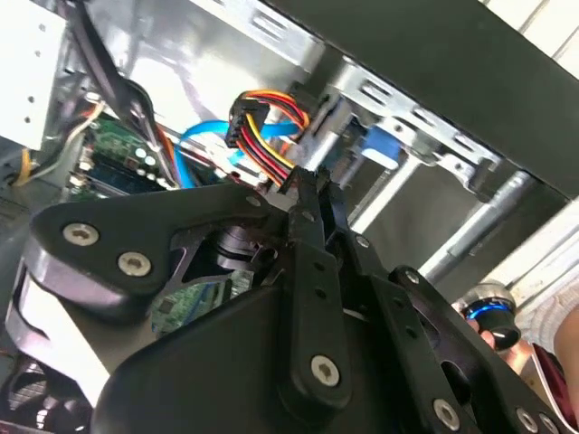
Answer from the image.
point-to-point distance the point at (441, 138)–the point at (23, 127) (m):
0.18
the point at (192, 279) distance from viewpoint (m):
0.10
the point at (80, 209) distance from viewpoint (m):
0.07
